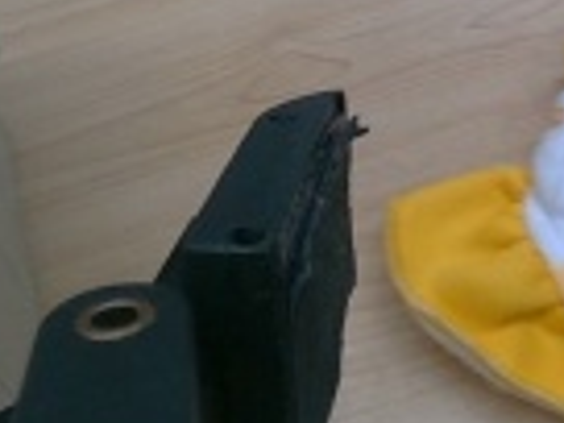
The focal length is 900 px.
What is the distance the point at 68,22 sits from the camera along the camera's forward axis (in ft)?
0.902

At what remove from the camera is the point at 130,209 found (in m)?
0.238

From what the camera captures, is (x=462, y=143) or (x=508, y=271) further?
(x=462, y=143)

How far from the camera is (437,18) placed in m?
0.259

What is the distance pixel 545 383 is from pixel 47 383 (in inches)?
5.72

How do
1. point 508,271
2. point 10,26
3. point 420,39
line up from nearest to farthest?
point 508,271 < point 420,39 < point 10,26

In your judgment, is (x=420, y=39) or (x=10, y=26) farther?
(x=10, y=26)

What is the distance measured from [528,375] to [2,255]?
11.0 cm

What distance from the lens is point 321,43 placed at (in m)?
0.259

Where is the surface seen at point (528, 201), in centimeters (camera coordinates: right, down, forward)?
(5.9, -0.2, 20.9)

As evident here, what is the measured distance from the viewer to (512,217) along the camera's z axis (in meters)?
0.207

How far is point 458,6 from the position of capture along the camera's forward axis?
260mm

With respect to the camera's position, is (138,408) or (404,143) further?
(404,143)

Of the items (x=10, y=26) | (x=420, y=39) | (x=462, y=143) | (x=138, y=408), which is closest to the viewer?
(x=138, y=408)

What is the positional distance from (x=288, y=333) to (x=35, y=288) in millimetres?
166

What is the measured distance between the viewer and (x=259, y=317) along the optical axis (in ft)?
0.243

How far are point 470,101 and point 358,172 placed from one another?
1.49 inches

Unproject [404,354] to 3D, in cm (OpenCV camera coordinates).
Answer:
(2.8, 3.2, 20.8)

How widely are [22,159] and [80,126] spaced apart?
0.055 feet

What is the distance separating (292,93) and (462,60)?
0.049m

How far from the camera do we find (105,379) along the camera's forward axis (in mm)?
67

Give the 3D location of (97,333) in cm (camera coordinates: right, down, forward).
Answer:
(-1.3, 0.9, 7.2)

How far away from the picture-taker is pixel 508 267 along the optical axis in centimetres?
19.8
